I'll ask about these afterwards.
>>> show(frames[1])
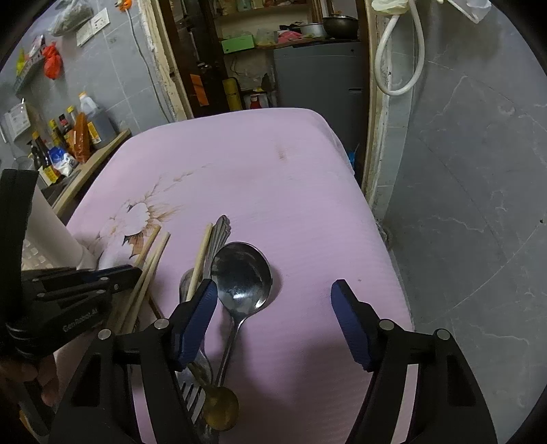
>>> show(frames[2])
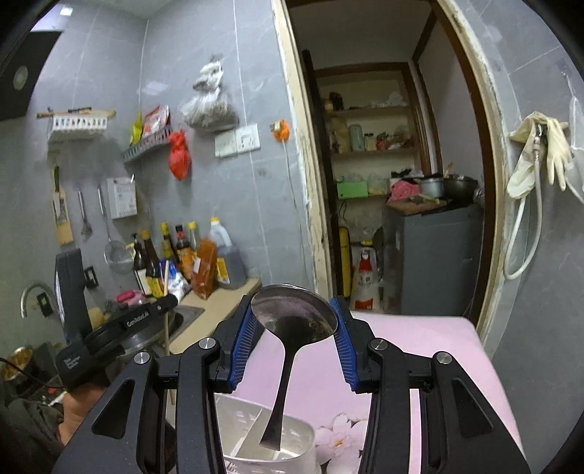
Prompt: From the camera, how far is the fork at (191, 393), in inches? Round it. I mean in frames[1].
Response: Around 4in.

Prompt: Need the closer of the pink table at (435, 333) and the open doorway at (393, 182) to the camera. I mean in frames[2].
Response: I'd say the pink table.

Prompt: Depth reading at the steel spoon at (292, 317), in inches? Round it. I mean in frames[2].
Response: The depth is 4in.

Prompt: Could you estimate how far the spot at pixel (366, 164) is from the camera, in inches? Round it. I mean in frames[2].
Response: The depth is 72in.

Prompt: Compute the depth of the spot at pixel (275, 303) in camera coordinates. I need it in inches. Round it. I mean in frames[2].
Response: Somewhere near 4in.

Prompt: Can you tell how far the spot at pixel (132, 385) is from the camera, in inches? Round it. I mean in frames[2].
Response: Approximately 2in.

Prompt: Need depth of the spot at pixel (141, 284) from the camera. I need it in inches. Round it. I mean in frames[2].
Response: 29in, roughly.

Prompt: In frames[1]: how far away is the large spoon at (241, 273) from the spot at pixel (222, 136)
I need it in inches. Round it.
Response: The distance is about 11in.

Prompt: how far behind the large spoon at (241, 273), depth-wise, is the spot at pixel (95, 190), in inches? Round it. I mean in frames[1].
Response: I'd say 7in.

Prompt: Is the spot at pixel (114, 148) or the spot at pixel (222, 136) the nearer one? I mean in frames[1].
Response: The spot at pixel (222, 136) is closer.

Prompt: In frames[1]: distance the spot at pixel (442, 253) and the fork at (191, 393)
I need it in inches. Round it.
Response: Somewhere around 29in.

